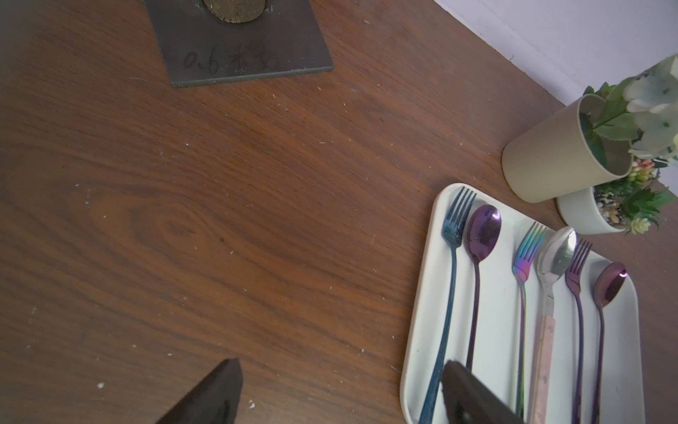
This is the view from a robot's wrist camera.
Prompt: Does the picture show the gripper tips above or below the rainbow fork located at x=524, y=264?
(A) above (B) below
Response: (B)

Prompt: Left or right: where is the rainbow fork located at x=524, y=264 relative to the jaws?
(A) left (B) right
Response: (B)

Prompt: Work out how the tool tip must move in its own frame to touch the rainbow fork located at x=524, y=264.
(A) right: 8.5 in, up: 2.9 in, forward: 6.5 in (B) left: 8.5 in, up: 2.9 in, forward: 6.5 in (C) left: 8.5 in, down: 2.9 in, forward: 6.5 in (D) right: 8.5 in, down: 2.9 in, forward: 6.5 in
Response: (D)

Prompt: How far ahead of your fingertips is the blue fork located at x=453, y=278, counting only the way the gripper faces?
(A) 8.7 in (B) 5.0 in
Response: (B)

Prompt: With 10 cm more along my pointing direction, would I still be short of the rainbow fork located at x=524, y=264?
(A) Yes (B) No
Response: (A)

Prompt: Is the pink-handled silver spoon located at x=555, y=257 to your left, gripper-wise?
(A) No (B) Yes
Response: (A)

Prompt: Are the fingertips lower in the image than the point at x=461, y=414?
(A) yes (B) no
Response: (B)

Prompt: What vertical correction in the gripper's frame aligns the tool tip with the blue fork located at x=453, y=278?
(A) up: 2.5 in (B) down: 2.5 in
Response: (B)

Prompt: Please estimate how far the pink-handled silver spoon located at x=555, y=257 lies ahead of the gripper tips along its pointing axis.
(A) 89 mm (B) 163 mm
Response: (B)

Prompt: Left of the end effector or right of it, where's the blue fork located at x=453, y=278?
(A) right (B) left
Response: (A)

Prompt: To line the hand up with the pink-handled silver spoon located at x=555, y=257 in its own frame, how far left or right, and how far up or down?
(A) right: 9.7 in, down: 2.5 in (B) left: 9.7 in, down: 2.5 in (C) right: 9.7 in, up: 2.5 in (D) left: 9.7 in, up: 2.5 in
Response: (A)

